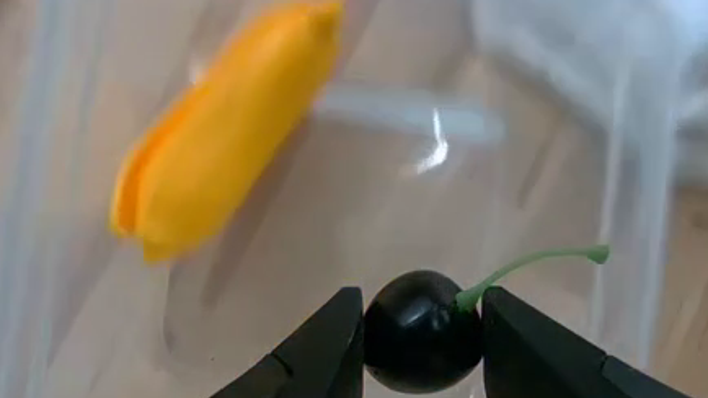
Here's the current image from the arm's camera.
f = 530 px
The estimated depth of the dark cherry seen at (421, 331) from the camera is 10 cm.
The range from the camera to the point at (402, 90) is 21 cm.
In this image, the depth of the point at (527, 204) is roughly 21 cm.
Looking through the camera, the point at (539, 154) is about 21 cm away.
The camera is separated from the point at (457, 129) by 21 cm.
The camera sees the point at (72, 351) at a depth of 19 cm.
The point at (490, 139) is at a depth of 21 cm.
